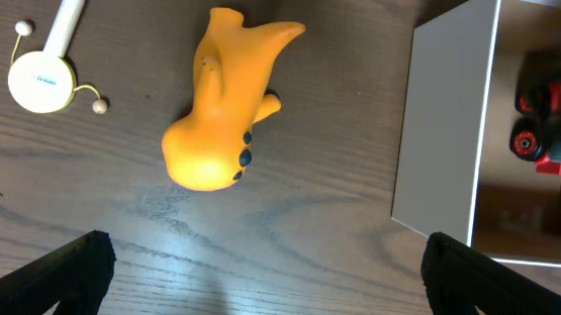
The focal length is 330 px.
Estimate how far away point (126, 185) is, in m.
0.287
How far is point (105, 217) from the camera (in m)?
0.285
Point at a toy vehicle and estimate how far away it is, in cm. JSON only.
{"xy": [560, 156], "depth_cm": 22.7}
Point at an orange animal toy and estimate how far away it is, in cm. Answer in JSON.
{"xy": [207, 138], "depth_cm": 23.3}
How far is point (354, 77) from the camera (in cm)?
31.2
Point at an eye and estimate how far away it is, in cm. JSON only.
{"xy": [246, 154], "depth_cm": 24.2}
